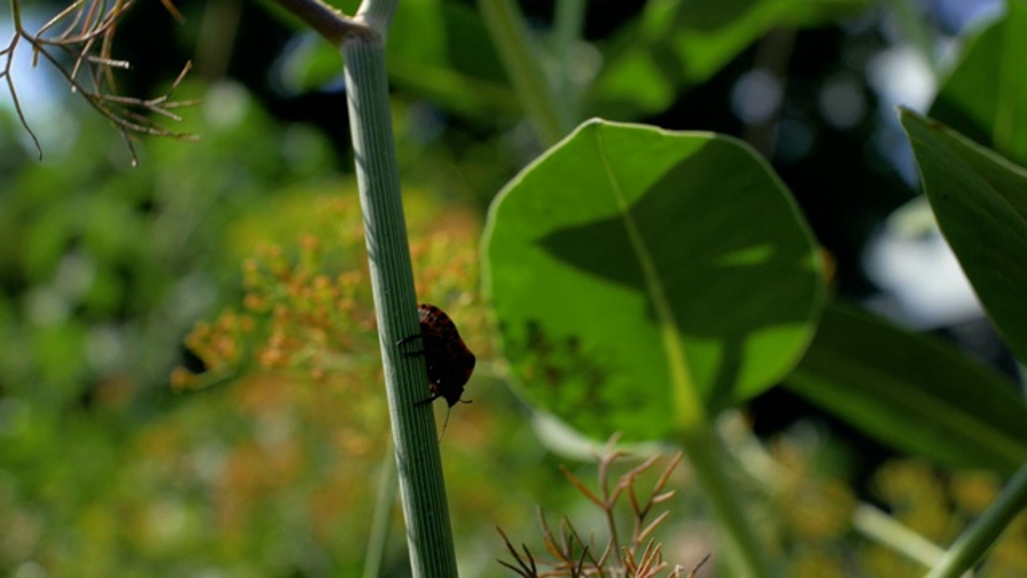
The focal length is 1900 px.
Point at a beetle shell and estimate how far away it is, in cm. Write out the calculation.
Location: (443, 355)
Edge pixels: (432, 305), (454, 403)
Apparent size = sqrt((454 - 432)**2 + (403 - 305)**2) = 100 px
Physical size ~ 1.0 cm
Depth = focal length * physical size / apparent size = 1900 * 1.0 / 100 = 19.0 cm
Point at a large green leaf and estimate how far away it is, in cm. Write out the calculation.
Location: (649, 278)
Edge pixels: (488, 275), (819, 281)
Apparent size = sqrt((819 - 488)**2 + (281 - 275)**2) = 331 px
Physical size ~ 4.3 cm
Depth = focal length * physical size / apparent size = 1900 * 4.3 / 331 = 24.7 cm
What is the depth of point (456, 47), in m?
0.346
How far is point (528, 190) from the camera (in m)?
0.228
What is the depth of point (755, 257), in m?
0.244
